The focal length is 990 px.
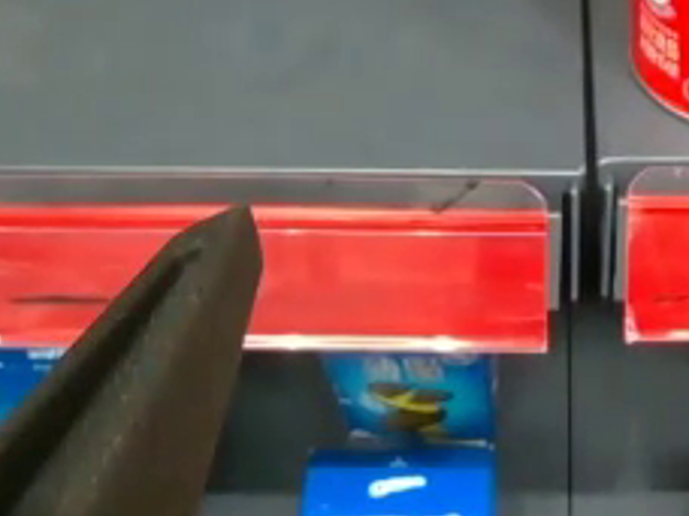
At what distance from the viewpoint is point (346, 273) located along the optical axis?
0.827ft

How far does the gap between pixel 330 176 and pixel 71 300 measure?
0.075 m

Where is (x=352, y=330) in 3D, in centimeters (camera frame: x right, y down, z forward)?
(0.3, 1.9, 25.9)

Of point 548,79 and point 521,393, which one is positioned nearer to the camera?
point 548,79

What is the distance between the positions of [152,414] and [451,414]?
0.492m

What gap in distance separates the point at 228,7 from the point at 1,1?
0.067m

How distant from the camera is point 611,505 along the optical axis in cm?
57.0

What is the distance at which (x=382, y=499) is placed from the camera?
474mm

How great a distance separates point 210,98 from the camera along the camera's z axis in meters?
0.272

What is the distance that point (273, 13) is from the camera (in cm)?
28.8

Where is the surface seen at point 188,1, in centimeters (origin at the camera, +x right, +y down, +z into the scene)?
(-4.2, -7.3, 29.9)

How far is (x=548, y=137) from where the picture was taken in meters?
0.240

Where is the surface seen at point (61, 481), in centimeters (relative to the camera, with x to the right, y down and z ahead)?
(-2.2, 1.8, 8.8)

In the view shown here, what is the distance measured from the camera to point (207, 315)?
0.110m

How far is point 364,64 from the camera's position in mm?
269

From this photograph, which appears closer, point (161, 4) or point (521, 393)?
point (161, 4)

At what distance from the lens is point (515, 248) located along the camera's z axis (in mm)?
239

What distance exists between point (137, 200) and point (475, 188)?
84 mm

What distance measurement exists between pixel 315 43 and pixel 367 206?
0.056 meters
